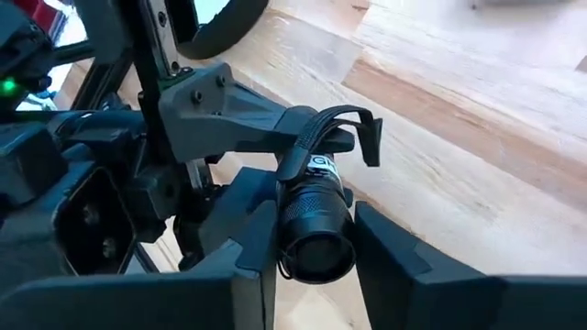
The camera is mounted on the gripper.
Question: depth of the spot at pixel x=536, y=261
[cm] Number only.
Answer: 20.6

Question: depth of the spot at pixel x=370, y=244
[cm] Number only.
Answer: 8.5

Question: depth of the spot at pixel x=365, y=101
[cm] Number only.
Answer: 28.8

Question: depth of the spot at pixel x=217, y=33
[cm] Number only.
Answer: 37.4

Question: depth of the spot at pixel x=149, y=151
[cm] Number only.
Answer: 13.6

